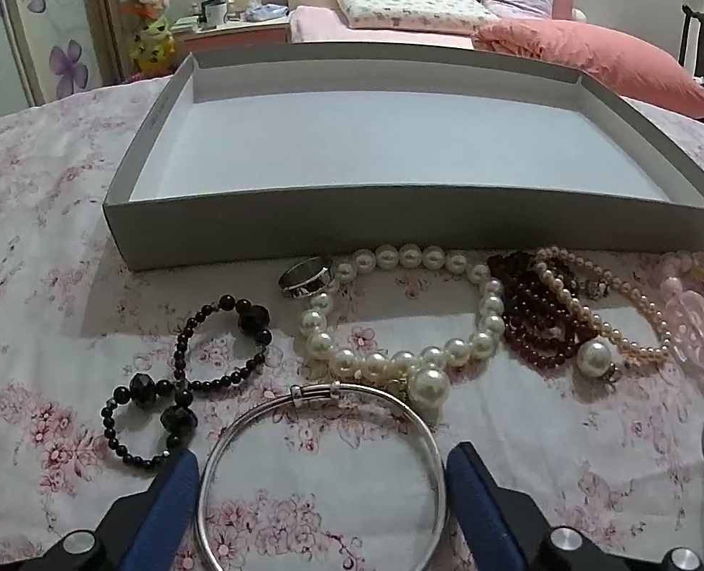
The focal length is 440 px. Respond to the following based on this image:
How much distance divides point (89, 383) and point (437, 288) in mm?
133

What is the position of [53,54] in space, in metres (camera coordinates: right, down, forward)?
(-1.067, -0.908, 1.201)

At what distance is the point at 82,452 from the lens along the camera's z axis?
11.2 cm

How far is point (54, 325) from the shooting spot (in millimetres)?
147

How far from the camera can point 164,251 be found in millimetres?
162

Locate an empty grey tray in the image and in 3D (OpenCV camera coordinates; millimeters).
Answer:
[397,226], at (17, -23, 168)

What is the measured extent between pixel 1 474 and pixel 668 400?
0.243m

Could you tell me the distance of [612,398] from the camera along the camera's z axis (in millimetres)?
136

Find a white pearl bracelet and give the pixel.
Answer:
(397, 319)

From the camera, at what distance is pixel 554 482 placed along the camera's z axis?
115 millimetres

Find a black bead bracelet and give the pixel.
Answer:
(189, 376)

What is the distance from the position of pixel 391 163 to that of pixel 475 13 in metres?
1.814

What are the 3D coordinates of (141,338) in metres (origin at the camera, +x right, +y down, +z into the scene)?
(-0.075, 0.018, 0.146)

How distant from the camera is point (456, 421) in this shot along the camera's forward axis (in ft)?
0.424

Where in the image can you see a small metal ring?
(307,276)

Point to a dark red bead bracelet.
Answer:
[537, 319]

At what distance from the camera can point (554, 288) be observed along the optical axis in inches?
6.14

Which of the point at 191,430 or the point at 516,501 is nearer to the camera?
the point at 516,501

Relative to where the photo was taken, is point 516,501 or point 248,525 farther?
point 248,525

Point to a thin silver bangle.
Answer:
[322,506]

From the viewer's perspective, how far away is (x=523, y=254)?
0.179m

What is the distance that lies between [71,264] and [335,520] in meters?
0.157

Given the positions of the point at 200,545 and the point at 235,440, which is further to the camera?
the point at 235,440
